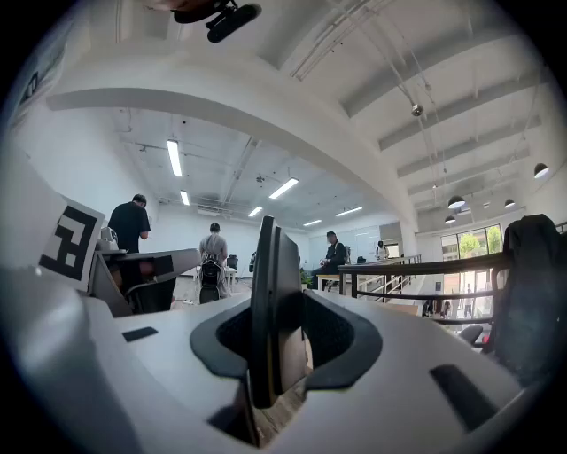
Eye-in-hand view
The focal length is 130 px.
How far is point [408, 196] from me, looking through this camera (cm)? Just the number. 435.3
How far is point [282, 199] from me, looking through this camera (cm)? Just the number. 596.4
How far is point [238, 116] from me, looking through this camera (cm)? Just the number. 87.9
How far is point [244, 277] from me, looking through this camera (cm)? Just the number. 610.5
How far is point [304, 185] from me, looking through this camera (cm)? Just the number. 486.7
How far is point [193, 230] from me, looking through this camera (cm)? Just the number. 532.6
